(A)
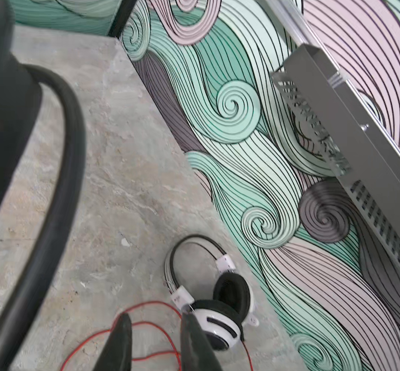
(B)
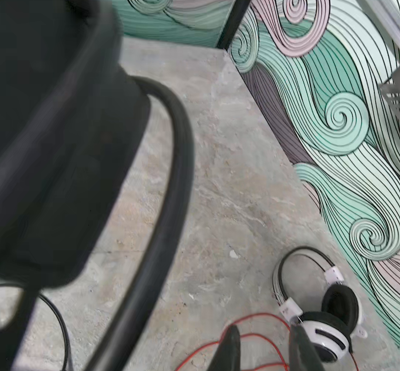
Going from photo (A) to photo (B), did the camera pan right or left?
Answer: left
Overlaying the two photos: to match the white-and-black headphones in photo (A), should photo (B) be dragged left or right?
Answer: left
